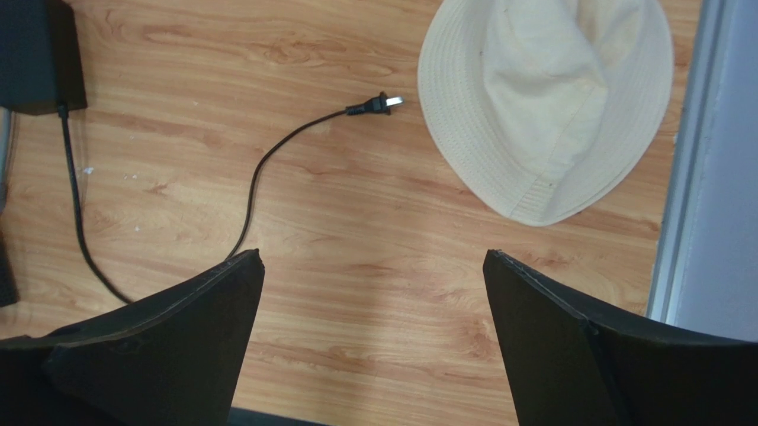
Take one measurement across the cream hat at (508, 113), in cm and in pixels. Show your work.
Actual size ≈ 23.7 cm
Endpoints: (423, 113), (665, 113)
Apparent size = 665 − 423 = 242 px
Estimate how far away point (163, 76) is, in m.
0.387
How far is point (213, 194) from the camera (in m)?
0.386
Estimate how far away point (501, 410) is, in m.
0.381
